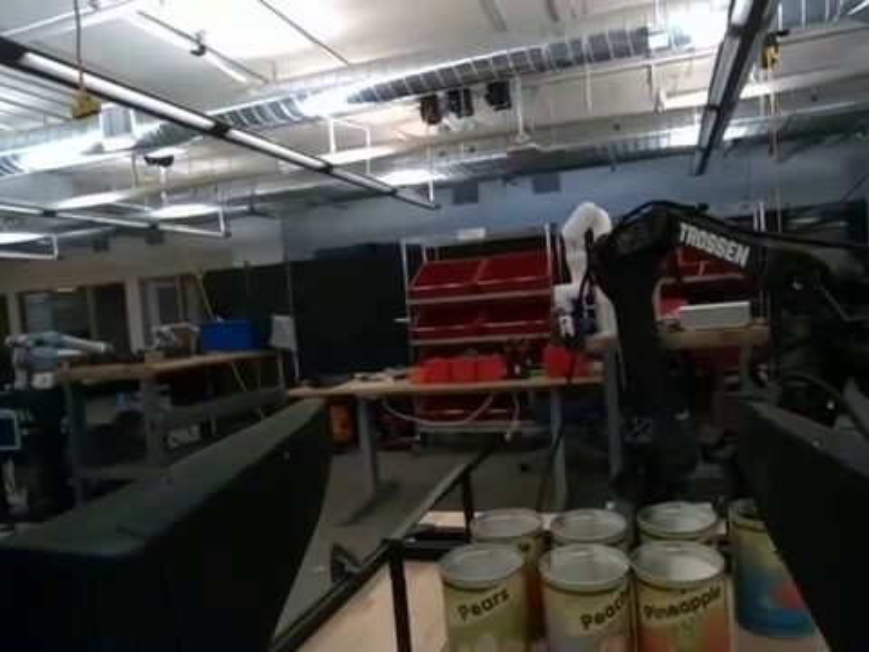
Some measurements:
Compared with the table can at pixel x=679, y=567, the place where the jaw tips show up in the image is higher.
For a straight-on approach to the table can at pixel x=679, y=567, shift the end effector 12.0 cm to the right and 24.6 cm down.
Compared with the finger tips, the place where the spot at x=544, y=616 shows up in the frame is lower.
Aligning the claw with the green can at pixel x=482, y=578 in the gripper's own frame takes 2.1 cm to the left and 25.7 cm down.
